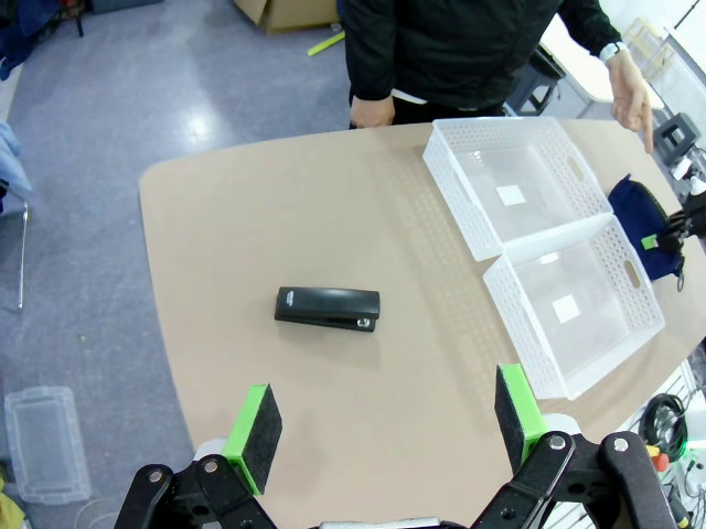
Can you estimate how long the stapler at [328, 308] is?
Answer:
Somewhere around 0.113 meters.
